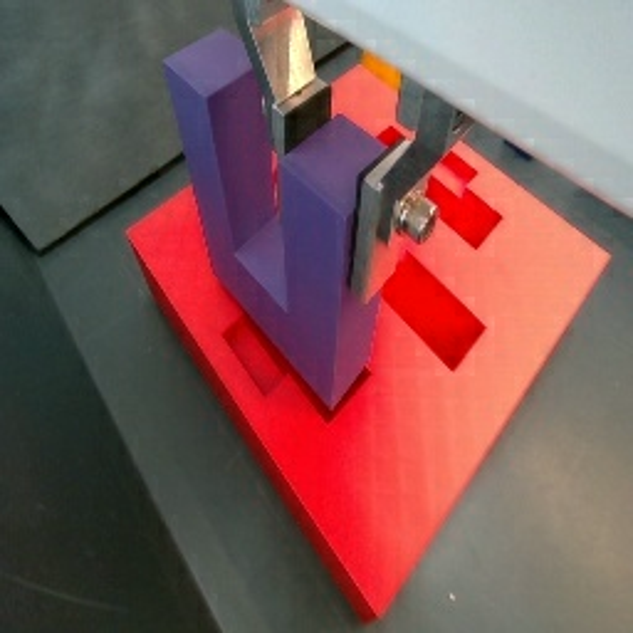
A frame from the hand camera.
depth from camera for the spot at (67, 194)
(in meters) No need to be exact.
Estimated at 0.32 meters.
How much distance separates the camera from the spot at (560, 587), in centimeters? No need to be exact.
Depth: 22 centimeters.
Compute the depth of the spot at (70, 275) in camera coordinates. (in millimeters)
It's about 312 millimeters away.
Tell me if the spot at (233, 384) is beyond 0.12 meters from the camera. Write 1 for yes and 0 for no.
1
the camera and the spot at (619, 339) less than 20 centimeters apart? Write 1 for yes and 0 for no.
0
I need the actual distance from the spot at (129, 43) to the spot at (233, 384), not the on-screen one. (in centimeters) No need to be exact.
My estimate is 27 centimeters.
